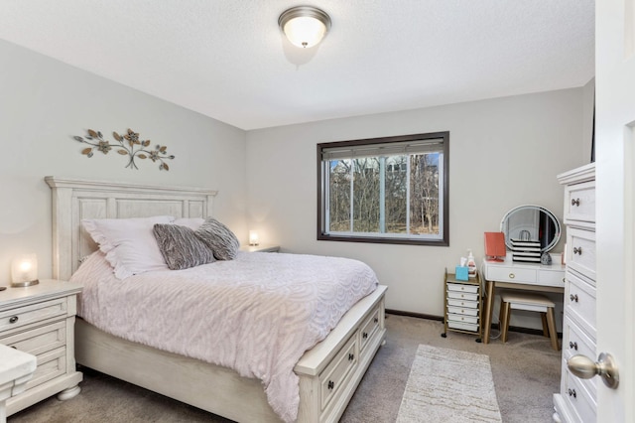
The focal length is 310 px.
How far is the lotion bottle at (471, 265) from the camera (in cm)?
317.0
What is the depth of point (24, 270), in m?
2.139
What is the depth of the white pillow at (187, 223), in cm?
309.4
